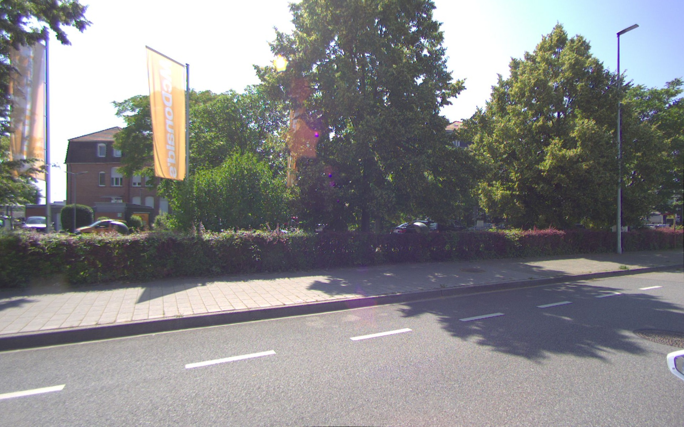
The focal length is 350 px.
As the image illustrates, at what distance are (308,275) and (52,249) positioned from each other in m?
5.07

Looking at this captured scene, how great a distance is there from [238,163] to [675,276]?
42.2ft

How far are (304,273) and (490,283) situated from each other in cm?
440

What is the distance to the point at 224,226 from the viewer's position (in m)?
9.75

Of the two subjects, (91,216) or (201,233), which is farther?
(91,216)

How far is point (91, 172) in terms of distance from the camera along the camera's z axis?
52.7m

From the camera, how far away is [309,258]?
9.34 meters

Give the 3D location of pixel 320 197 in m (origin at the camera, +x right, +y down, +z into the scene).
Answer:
(-0.81, -0.62, 11.90)

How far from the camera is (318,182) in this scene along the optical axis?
452 inches

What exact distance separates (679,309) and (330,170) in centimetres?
872

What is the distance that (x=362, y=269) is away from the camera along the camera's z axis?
9.36 m

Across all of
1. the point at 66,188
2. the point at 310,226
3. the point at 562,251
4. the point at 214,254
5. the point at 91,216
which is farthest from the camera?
the point at 66,188

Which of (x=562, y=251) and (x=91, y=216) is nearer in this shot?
(x=562, y=251)

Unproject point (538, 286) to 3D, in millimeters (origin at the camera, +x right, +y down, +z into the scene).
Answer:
(4607, 1617, 8351)

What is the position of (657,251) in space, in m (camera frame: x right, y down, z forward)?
(15.35, 1.66, 17.19)

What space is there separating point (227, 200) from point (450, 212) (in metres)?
8.08

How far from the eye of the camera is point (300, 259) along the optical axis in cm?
911

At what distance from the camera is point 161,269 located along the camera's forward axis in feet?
25.1

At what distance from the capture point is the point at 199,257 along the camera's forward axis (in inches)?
317

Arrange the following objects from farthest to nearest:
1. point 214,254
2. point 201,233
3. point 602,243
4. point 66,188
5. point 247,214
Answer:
point 66,188 → point 602,243 → point 247,214 → point 201,233 → point 214,254

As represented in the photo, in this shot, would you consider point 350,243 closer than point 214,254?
No

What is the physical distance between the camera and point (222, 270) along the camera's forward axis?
8339 millimetres

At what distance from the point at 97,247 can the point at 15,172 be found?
3.77 metres
